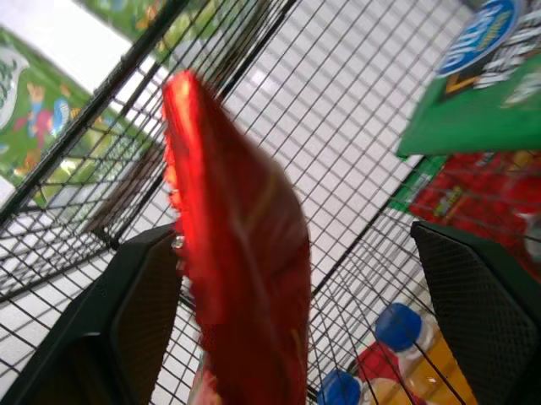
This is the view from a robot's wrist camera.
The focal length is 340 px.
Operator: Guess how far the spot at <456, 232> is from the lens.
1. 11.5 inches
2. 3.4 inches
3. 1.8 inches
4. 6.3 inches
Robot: 2. 3.4 inches
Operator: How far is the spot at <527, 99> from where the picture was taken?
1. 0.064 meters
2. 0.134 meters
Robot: 2. 0.134 meters
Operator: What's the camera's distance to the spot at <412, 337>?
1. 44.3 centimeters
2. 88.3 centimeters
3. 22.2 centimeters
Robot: 3. 22.2 centimeters
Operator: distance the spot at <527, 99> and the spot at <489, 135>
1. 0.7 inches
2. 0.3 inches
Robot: 1. 0.7 inches
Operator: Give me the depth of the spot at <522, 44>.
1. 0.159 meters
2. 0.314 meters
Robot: 1. 0.159 meters
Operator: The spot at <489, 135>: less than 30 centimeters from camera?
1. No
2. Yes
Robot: 2. Yes
